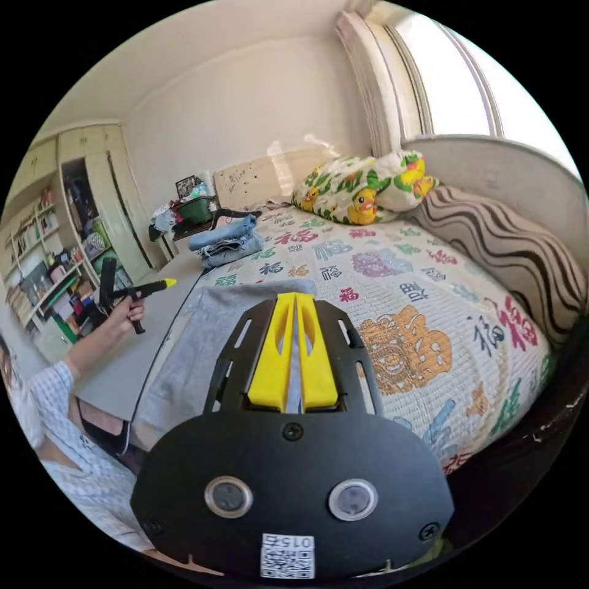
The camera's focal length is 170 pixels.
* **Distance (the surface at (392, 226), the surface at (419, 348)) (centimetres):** 70
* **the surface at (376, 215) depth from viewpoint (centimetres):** 77
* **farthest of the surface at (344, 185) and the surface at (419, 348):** surface at (344, 185)
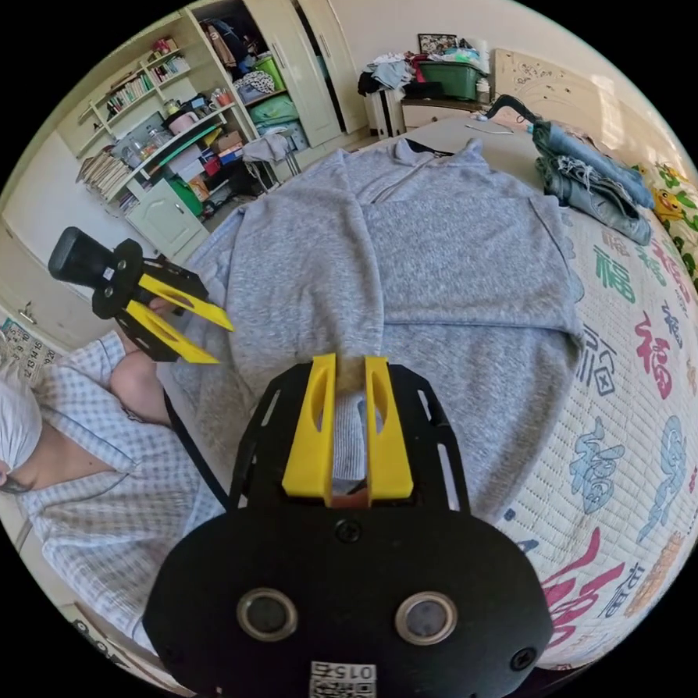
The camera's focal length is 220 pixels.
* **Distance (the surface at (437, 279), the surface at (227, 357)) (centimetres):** 25
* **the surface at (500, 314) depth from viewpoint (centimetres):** 17
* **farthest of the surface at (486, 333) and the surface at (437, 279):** surface at (437, 279)
